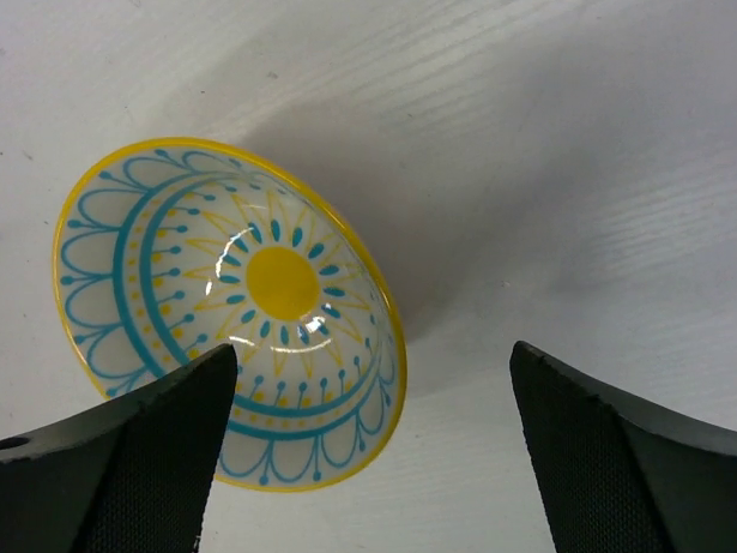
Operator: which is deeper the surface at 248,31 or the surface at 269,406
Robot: surface at 269,406
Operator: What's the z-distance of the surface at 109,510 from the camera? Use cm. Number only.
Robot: 7.9
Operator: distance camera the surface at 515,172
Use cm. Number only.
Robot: 15.6
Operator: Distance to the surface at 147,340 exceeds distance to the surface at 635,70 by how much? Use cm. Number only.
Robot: 4.5
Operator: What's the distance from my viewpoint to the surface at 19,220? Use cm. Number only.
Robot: 22.8
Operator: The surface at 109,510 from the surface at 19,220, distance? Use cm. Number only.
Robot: 20.5
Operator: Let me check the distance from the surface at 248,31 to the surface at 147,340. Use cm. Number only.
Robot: 11.8
